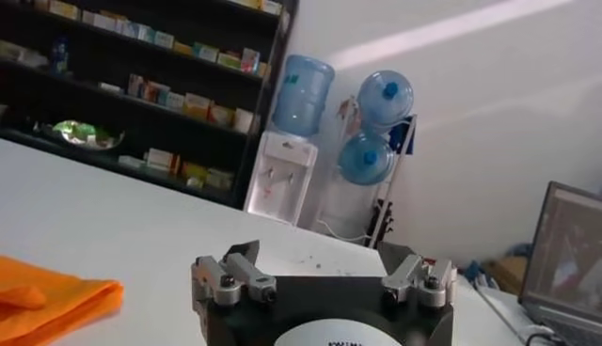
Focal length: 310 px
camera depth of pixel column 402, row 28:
1.79 meters
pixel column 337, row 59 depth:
1.85 meters
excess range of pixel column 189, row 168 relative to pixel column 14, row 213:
1.47 meters
